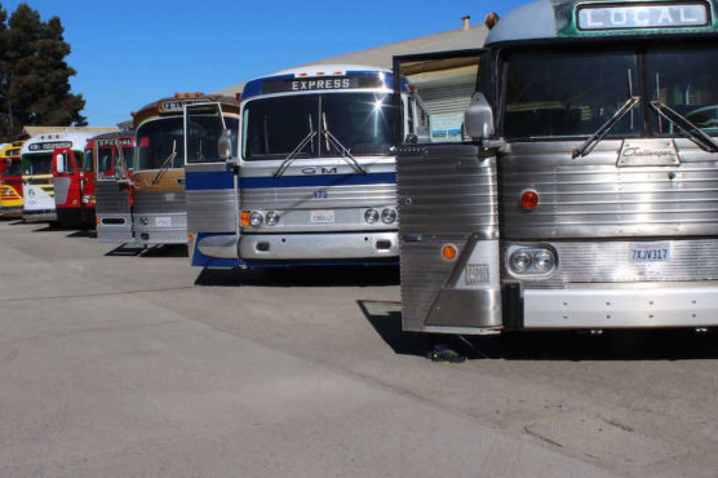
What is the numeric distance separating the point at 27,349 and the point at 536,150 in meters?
4.95

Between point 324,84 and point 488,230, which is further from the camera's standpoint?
point 324,84

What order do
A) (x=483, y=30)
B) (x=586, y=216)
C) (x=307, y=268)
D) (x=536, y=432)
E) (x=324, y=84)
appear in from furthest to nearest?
(x=483, y=30) → (x=307, y=268) → (x=324, y=84) → (x=586, y=216) → (x=536, y=432)

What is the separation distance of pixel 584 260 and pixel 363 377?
73.5 inches

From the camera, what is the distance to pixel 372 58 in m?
34.5

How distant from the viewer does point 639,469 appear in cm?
420

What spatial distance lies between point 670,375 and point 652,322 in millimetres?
595

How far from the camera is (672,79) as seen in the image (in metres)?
5.90

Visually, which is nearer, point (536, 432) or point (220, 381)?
point (536, 432)

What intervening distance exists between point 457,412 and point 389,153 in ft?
17.7

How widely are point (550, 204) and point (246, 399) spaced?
2571 mm

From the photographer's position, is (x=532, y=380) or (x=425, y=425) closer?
(x=425, y=425)

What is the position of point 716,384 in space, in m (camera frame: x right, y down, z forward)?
(2.54, 1.03, 5.76)

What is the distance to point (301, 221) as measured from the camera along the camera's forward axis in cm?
1019

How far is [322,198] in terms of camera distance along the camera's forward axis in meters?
10.1

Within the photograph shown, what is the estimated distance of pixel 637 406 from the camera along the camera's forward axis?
17.3ft

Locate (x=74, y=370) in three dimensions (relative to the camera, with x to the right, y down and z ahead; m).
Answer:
(-2.35, 1.08, 6.63)

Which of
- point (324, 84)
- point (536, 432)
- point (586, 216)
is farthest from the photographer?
point (324, 84)

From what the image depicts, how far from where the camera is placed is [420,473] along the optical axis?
13.8 ft

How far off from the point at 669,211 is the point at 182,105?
30.4 ft

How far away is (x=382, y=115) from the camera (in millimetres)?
10305

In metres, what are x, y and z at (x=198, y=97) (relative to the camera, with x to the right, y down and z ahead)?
(-2.56, -2.26, 12.71)

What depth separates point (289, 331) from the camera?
8.09m
